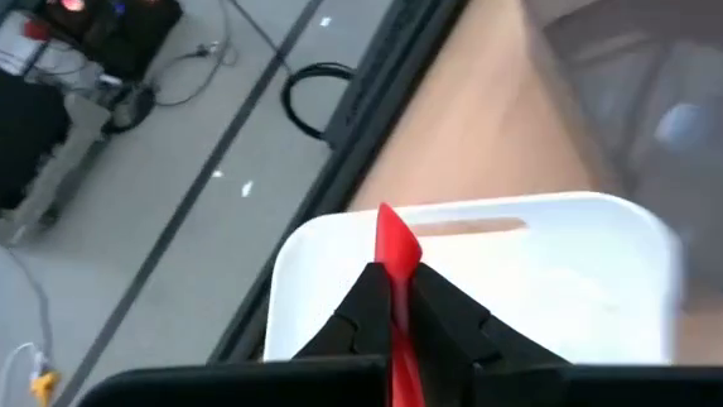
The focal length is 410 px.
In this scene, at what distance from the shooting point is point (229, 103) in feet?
5.36

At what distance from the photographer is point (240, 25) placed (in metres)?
1.78

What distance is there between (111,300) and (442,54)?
168.6 centimetres

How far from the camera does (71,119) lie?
5.927 feet

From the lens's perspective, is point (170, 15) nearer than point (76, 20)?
No

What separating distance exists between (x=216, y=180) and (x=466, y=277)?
144.1cm

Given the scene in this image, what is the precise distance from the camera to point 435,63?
0.27m

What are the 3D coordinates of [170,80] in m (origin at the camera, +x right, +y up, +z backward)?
(-0.865, 0.558, -1.848)

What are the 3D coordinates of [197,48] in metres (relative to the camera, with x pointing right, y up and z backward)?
(-0.745, 0.702, -1.850)

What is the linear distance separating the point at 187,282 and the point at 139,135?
0.79 m

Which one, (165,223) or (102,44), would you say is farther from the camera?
(102,44)

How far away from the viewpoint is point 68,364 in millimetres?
1519

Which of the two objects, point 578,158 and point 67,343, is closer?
point 578,158

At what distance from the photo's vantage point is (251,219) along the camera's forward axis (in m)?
1.39

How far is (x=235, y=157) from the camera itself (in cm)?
151.6

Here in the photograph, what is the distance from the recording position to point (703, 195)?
0.602ft

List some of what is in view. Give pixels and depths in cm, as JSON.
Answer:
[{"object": "red utensil", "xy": [394, 248], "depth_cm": 10.3}]

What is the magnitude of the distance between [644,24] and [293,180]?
121.3cm
